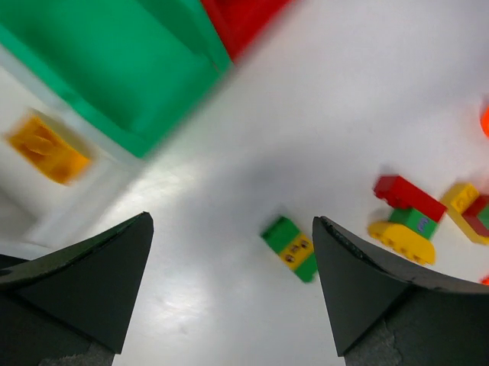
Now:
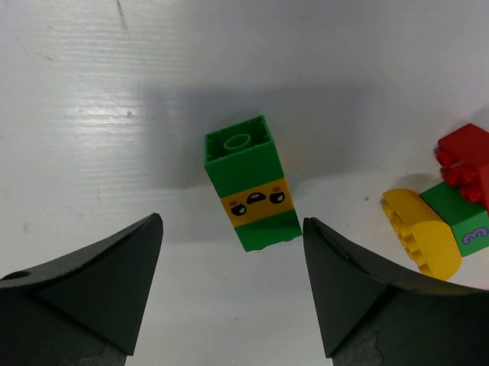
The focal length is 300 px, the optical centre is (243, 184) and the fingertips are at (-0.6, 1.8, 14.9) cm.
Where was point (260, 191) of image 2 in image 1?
[296, 245]
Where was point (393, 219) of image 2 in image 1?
[376, 236]
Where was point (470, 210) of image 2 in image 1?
[407, 211]
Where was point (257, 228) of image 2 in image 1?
[303, 266]
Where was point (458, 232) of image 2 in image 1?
[412, 226]
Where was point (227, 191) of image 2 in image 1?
[279, 250]
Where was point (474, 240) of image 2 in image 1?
[424, 226]
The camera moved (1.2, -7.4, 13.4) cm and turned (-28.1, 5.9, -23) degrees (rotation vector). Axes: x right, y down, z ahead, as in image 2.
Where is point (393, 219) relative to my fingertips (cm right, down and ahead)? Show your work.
In image 1: (376, 236)
Lens distortion: small
Without the rotation = (376, 236) rotated by (28.1, -5.9, 23) degrees = (340, 131)
Parallax in y = 131 - 219 = -88 px
Pixels from centre = 131 - 184 = -53 px
Depth = (focal length * move down - pixels from centre * move ahead) / parallax = (300 * (-7.4) - (-53) * 13.4) / (-88) = (-2220 - (-710.2)) / (-88) = -1509.8 / (-88) = 17.2 cm
Right of the camera = (x - centre x) * depth / focal length = (393 - 243) * 17.2 / 300 = 8.6 cm
Down from the camera = (y - centre y) * depth / focal length = (219 - 184) * 17.2 / 300 = 2.0 cm
Offset = (right, down, depth) - fingertips = (8.6, 2.0, 17.2) - (-0.6, 1.8, 14.9) = (9.2, 0.2, 2.3) cm
Between the fingers? no
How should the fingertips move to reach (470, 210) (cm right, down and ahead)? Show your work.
In image 1: (407, 211)
Lens distortion: small
Without the rotation = (407, 211) rotated by (28.1, -5.9, 23) degrees = (379, 121)
Parallax in x = 379 - 470 = -91 px
Pixels from centre = 379 - 243 = 136 px
Depth = (focal length * move right - pixels from centre * move ahead) / parallax = (300 * 1.2 - 136 * 13.4) / (-91) = (360 - 1822.4) / (-91) = -1462.4 / (-91) = 16.1 cm
Right of the camera ~ 12.4 cm
Down from the camera ~ 1.4 cm
Offset = (right, down, depth) - fingertips = (12.4, 1.4, 16.1) - (-0.6, 1.8, 14.9) = (13.0, -0.4, 1.2) cm
Between the fingers? no
